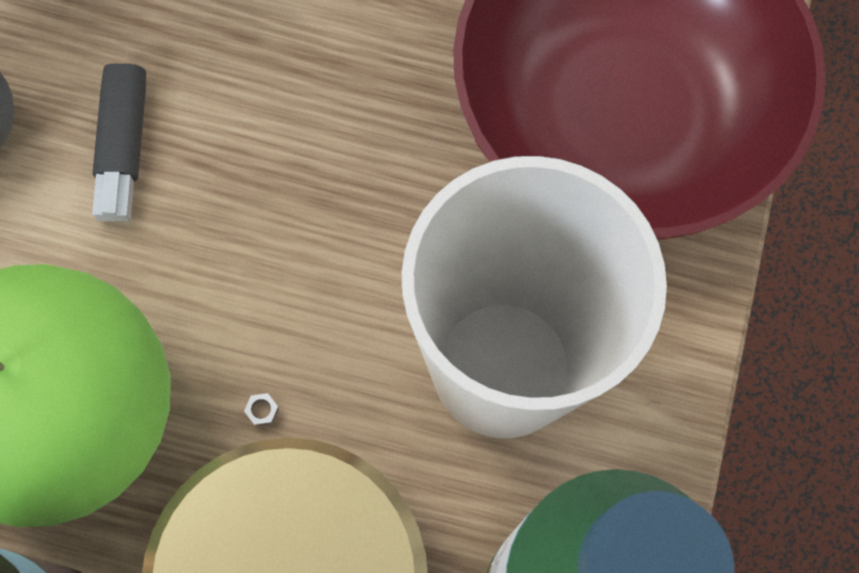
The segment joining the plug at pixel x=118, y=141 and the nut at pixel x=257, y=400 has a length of 10.3 cm.
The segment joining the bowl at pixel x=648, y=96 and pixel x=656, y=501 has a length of 22.4 cm.
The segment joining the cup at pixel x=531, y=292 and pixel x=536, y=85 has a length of 8.4 cm.
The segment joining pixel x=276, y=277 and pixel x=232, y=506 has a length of 9.0 cm.
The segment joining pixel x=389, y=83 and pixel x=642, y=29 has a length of 9.5 cm.
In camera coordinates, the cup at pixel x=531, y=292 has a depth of 40.4 cm.
